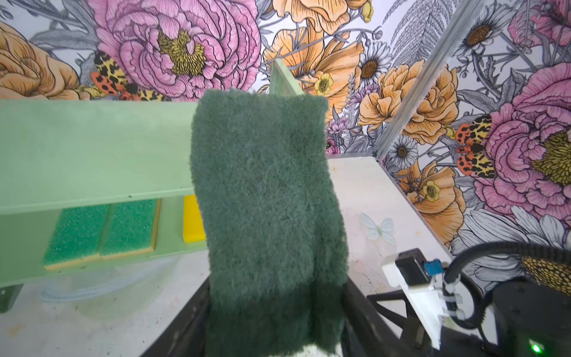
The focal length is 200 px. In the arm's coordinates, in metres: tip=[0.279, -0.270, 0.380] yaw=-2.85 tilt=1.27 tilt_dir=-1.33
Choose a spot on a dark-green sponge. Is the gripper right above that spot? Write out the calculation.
Dark-green sponge: at (265, 201)
Spot straight below the gripper: (276, 288)
Gap right in the image ≈ -0.010 m
Gap up in the image ≈ 0.023 m
Image right, in the arm's axes = (cos(yaw), sin(yaw)) = (cos(-2.85), sin(-2.85)) = (-0.958, -0.287)
Image up, in the arm's axes = (-sin(yaw), cos(yaw)) = (0.287, -0.958)
Move = gap right × image right + gap up × image up = -0.010 × (-0.958, -0.287) + 0.023 × (0.287, -0.958) = (0.016, -0.019) m
Target = tip + move = (0.279, -0.270) + (0.016, -0.019) = (0.295, -0.289) m
Length of the move = √(0.016² + (-0.019)²) = 0.025 m
Lined up (within 0.02 m)? 0.025 ≥ 0.02, so no
